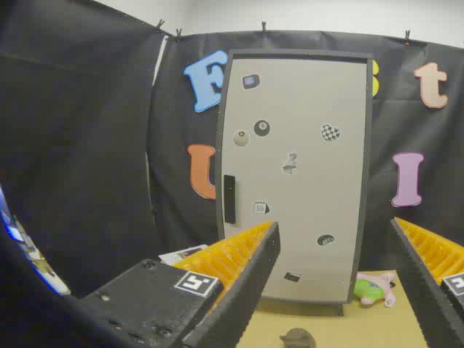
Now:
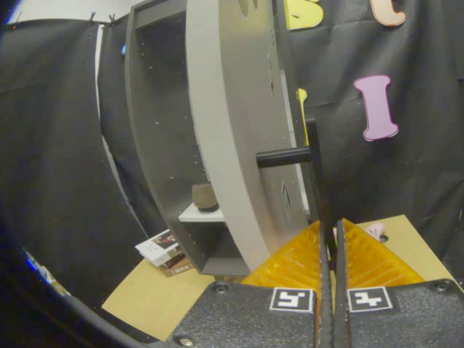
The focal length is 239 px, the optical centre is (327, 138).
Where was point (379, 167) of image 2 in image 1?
hidden
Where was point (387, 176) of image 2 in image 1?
hidden
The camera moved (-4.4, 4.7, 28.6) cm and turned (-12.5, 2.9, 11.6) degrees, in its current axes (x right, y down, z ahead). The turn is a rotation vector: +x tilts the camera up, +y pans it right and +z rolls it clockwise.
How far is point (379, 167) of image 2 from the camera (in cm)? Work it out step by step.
Same point in image 1: hidden, so can't triangulate
Depth ≈ 49.1 cm
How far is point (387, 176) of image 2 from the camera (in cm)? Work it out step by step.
Same point in image 1: hidden, so can't triangulate
Depth ≈ 49.6 cm
